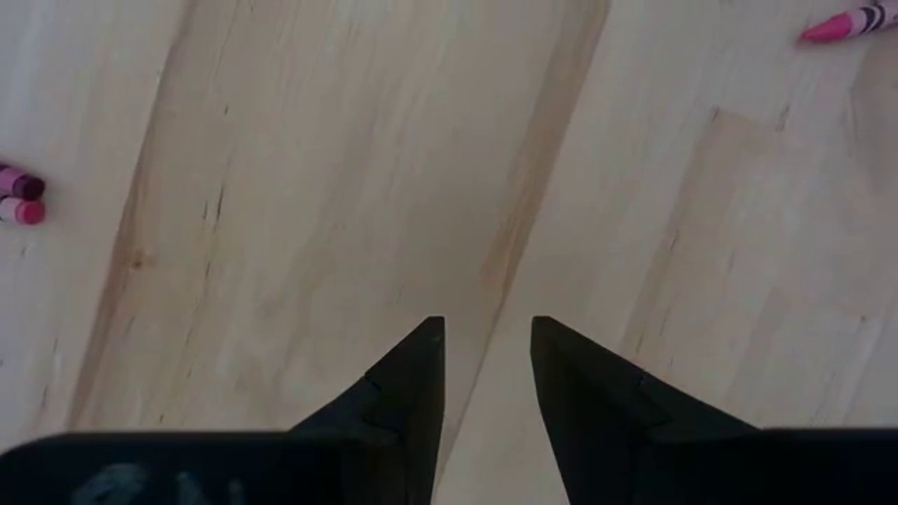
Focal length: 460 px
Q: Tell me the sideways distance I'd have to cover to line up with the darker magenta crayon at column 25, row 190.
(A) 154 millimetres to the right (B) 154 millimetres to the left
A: (B)
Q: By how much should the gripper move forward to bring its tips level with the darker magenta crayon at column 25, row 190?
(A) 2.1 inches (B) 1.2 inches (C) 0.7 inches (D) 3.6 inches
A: (A)
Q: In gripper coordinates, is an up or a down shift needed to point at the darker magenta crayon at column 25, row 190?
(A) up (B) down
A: (A)
